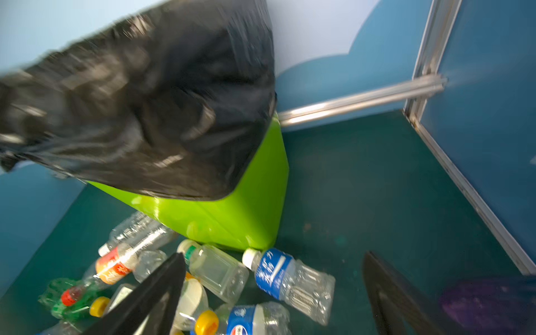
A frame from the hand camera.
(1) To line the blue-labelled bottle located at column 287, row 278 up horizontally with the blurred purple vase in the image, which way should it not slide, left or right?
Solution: left
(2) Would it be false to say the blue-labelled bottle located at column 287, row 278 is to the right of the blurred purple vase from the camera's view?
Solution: yes
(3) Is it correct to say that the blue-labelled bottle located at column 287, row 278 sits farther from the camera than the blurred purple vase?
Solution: yes
